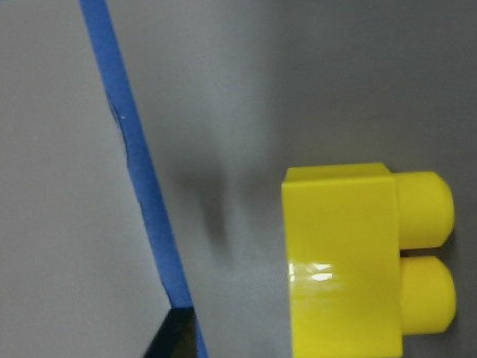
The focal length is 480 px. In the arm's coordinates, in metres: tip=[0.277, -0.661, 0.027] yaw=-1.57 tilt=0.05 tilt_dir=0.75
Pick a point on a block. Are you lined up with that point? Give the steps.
Block: pixel (362, 258)
Spot straight below the gripper: (345, 313)
Error right in the picture ≈ 0.006 m
Error up in the picture ≈ 0.019 m
Picture right, in the arm's axes = (cos(yaw), sin(yaw)) = (cos(-1.57), sin(-1.57)) = (0.001, -1.000)
Picture up, in the arm's axes = (-sin(yaw), cos(yaw)) = (1.000, 0.001)
Move = error right × picture right + error up × picture up = 0.006 × (0.001, -1.000) + 0.019 × (1.000, 0.001) = (0.019, -0.006) m
Goal = tip + move = (0.277, -0.661) + (0.019, -0.006) = (0.296, -0.667) m
Distance to move = √(0.019² + (-0.006)²) = 0.01992 m
Lined up (within 0.02 m)? 0.01992 < 0.02, so yes
